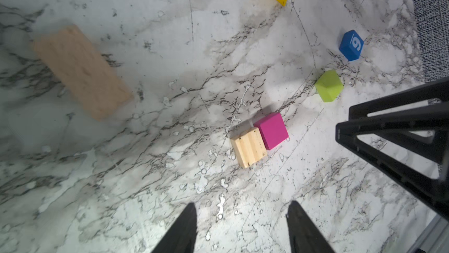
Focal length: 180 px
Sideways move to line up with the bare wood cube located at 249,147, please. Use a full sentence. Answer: The side-to-side move that centers the gripper on the bare wood cube located at 249,147 is 9 millimetres to the right.
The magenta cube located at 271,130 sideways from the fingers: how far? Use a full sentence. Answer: The side offset from the fingertips to the magenta cube located at 271,130 works out to 35 millimetres to the right.
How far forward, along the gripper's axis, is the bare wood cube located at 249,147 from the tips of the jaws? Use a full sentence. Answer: Looking down the gripper's axis, the fingertips are behind the bare wood cube located at 249,147 by 83 millimetres.
